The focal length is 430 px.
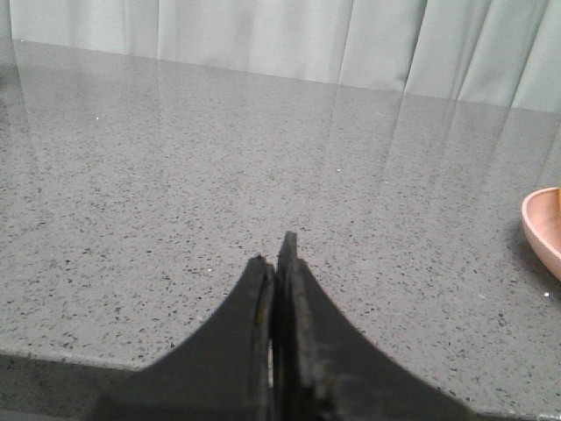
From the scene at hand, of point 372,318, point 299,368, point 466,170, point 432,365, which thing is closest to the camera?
point 299,368

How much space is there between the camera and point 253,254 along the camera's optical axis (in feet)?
0.858

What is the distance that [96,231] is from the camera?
26.5 centimetres

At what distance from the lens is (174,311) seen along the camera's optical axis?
211mm

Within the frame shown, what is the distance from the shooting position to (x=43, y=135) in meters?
0.389

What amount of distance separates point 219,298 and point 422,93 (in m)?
0.643

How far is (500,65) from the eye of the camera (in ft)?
2.414

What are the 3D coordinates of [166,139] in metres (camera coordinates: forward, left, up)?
(0.419, 0.112, 0.051)

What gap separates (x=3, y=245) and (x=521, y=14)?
77.6cm

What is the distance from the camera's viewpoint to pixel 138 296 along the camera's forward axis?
218mm

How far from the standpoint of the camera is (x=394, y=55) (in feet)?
2.399

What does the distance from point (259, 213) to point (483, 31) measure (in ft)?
1.970

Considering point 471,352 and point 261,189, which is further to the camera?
point 261,189

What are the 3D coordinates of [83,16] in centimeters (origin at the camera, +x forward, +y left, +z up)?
(73.3, 33.4, 29.5)

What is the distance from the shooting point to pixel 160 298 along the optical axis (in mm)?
218

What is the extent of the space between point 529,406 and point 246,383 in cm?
18.0

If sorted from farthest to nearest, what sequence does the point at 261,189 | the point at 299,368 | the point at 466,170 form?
the point at 466,170, the point at 261,189, the point at 299,368

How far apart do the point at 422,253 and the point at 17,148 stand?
1.079 feet

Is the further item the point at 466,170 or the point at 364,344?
the point at 466,170

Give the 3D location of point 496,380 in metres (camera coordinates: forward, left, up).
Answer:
(0.197, -0.098, -0.086)

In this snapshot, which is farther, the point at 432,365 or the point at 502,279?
the point at 502,279

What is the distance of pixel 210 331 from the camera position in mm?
78

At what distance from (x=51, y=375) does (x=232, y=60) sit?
64.8cm
